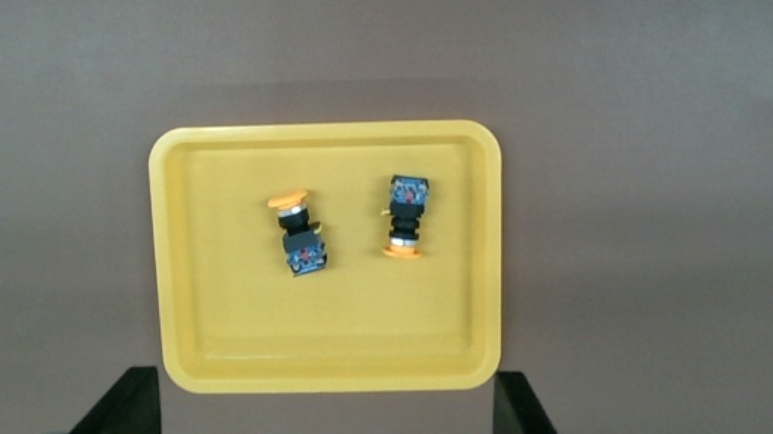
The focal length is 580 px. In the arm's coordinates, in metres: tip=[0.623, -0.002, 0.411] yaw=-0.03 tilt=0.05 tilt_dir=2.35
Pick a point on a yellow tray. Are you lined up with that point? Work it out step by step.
Yellow tray: pixel (375, 321)
Where the gripper would land: (371, 202)
Error right in the image ~ 0.003 m
Error up in the image ~ -0.124 m
Image right, in the arm's axes = (cos(yaw), sin(yaw)) = (cos(-0.03), sin(-0.03)) = (1.000, -0.030)
Image up, in the arm's axes = (-sin(yaw), cos(yaw)) = (0.030, 1.000)
Move = error right * image right + error up * image up = 0.003 * (1.000, -0.030) + (-0.124) * (0.030, 1.000) = (-0.001, -0.124) m
Goal = tip + move = (0.623, -0.002) + (-0.001, -0.124) = (0.622, -0.126) m
Distance to move = sqrt((-0.001)**2 + (-0.124)**2) = 0.124 m
Lined up (within 0.02 m)? 0.124 >= 0.02, so no
